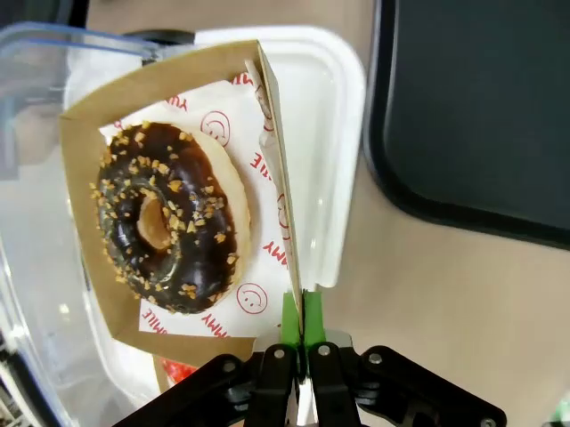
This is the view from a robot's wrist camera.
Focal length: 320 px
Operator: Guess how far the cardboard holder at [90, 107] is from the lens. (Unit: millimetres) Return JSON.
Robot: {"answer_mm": 136}
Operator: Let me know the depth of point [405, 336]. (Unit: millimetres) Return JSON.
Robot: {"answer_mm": 254}
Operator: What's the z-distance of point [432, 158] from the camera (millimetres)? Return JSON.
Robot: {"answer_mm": 209}
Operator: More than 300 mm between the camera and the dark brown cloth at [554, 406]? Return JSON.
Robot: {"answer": null}
